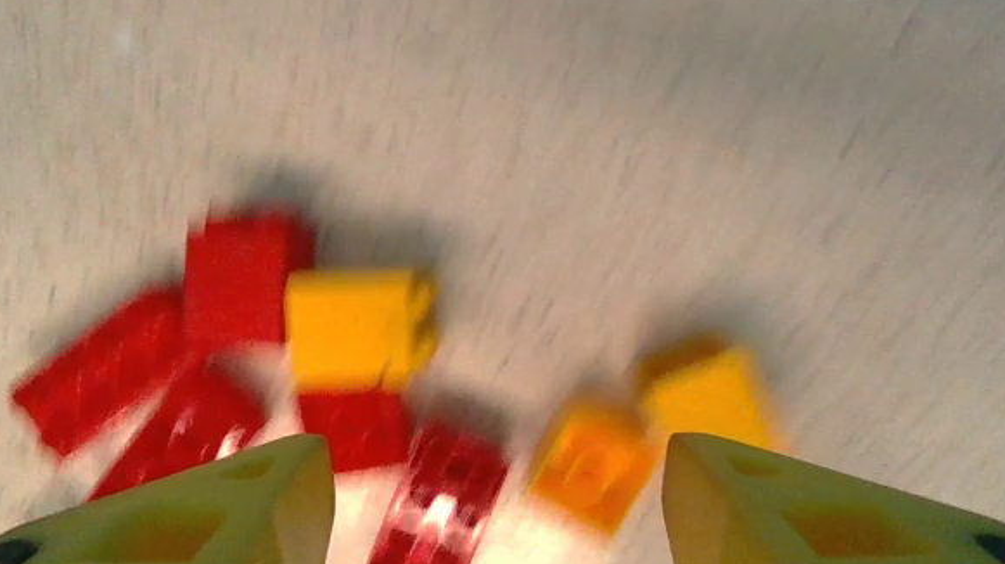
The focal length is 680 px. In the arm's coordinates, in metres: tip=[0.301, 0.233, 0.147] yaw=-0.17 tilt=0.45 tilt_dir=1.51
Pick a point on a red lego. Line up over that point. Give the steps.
Red lego: pixel (436, 512)
Where the gripper would land: (518, 313)
Gap right in the picture ≈ -0.026 m
Gap up in the picture ≈ -0.062 m
Picture right, in the arm's axes = (cos(yaw), sin(yaw)) = (cos(-0.17), sin(-0.17)) = (0.986, -0.169)
Picture up, in the arm's axes = (-sin(yaw), cos(yaw)) = (0.169, 0.986)
Move = gap right × picture right + gap up × picture up = -0.026 × (0.986, -0.169) + (-0.062) × (0.169, 0.986) = (-0.036, -0.057) m
Goal = tip + move = (0.301, 0.233) + (-0.036, -0.057) = (0.265, 0.176) m
Distance to move = √((-0.036)² + (-0.057)²) = 0.067 m
Lined up to begin with (within 0.02 m)? 0.067 ≥ 0.02, so no
